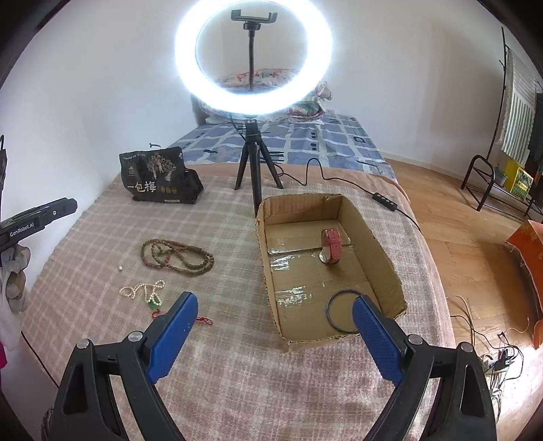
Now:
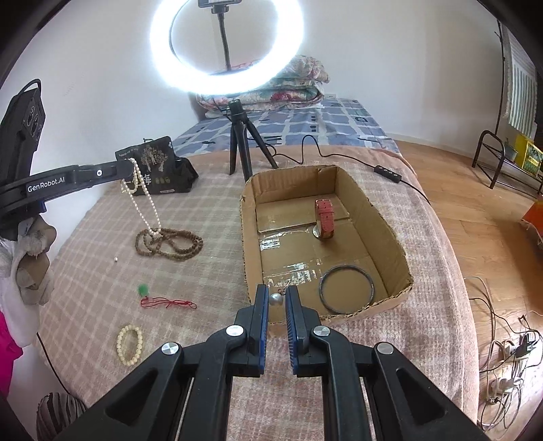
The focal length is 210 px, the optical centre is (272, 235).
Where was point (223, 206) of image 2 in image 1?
[231, 224]
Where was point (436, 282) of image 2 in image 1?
[423, 305]
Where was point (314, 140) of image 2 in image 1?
[318, 163]
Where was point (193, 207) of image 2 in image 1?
[200, 221]
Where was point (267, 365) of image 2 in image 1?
[282, 376]
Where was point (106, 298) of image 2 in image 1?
[112, 307]
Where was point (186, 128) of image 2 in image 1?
[185, 132]
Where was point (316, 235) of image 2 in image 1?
[323, 260]
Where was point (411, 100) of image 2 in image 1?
[407, 121]
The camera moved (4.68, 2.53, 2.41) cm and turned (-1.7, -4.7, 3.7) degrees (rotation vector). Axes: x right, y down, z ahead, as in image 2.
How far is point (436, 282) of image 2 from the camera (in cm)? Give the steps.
Same point in image 1: (423, 305)
Lens distortion: too large to triangulate
Estimated depth ~ 22.6 cm
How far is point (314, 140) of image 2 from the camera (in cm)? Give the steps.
Same point in image 1: (318, 163)
Lens distortion: too large to triangulate
Estimated depth ~ 62.6 cm
